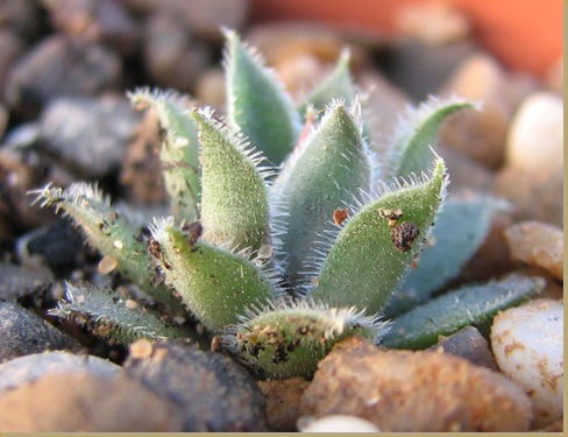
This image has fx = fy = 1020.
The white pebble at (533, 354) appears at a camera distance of 7.0 cm.
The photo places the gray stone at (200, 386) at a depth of 6.3 cm.
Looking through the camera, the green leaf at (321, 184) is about 7.3 cm away.
